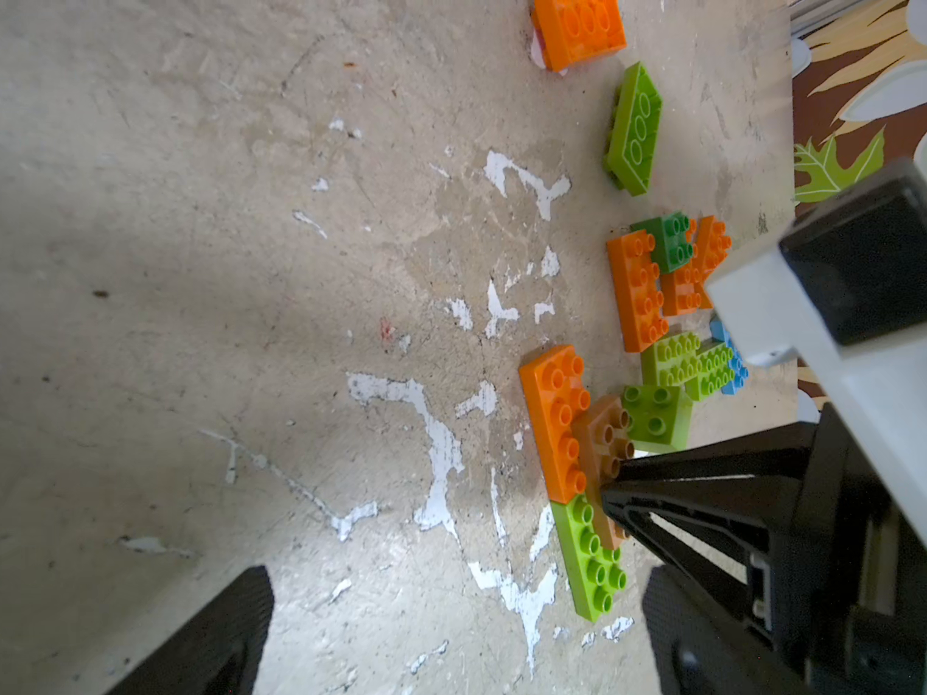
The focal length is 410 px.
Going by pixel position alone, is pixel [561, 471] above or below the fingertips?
Above
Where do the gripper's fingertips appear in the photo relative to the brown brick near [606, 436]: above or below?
Below
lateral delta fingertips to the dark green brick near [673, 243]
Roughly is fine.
Right: 13 cm
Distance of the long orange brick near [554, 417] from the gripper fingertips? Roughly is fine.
10 cm
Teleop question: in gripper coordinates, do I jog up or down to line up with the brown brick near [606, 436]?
Down
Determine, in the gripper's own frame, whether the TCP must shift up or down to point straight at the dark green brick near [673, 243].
Up
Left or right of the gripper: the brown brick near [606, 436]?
Right
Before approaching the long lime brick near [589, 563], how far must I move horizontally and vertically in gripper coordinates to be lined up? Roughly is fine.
Right: 6 cm, down: 9 cm
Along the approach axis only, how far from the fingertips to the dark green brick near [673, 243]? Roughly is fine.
19 cm
